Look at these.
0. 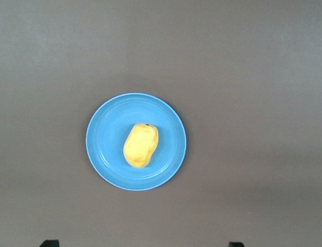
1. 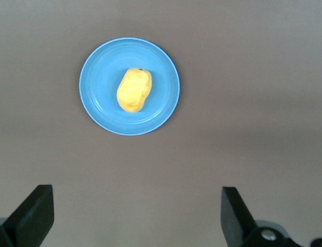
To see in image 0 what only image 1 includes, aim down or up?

Down.

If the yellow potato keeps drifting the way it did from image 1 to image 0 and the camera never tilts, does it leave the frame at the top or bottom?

Bottom.

